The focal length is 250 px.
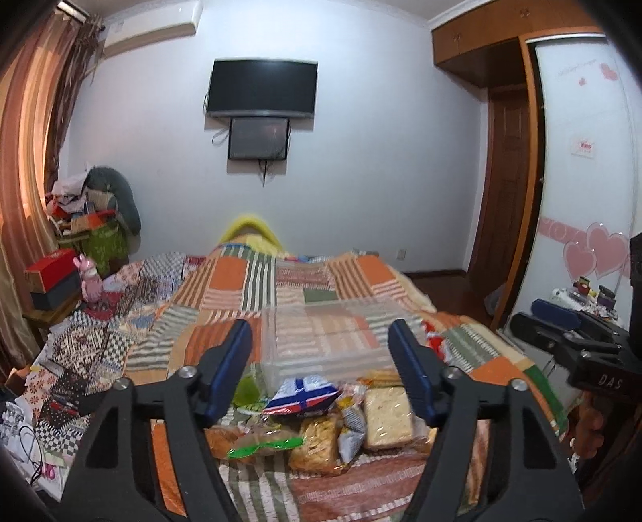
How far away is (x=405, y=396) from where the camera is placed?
0.850 ft

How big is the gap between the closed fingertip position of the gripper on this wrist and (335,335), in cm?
37.0

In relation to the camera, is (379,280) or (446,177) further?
(446,177)

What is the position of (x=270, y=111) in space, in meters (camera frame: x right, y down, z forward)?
(-0.336, -0.970, 1.381)

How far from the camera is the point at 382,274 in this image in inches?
34.58

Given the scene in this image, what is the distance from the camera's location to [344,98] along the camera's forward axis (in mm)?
1522

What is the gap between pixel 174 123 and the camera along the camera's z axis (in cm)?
129.7

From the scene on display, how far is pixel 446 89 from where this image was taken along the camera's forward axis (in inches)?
64.41

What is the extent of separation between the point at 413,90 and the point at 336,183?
3.529 feet

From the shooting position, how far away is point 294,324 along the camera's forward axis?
1.705 feet

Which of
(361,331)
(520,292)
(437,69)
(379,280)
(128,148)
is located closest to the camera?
(361,331)

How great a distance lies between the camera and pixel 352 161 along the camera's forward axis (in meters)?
1.712

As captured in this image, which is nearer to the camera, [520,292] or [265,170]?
[520,292]

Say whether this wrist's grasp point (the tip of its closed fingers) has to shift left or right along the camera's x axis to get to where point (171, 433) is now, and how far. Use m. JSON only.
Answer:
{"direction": "left", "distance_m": 0.043}

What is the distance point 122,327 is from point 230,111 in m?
1.395

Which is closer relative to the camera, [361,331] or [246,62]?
[361,331]

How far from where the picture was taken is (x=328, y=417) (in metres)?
0.256

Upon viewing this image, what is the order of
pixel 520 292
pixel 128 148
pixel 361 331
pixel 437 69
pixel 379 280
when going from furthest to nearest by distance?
1. pixel 437 69
2. pixel 128 148
3. pixel 520 292
4. pixel 379 280
5. pixel 361 331

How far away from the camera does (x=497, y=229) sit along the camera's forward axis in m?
1.850

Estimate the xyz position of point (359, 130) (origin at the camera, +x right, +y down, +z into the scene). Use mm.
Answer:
(278, -954, 1634)

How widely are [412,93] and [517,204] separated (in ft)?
4.254

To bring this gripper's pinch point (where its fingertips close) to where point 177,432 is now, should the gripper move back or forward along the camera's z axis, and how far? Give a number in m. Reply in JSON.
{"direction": "back", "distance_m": 0.081}

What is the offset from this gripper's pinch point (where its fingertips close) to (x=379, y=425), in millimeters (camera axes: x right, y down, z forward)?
(66, 155, 101)

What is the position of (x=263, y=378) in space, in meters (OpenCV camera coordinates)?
(-0.098, 0.197, 0.367)

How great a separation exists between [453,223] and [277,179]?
1.665 m

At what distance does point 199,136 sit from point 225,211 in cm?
57.7

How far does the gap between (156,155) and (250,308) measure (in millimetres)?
1451
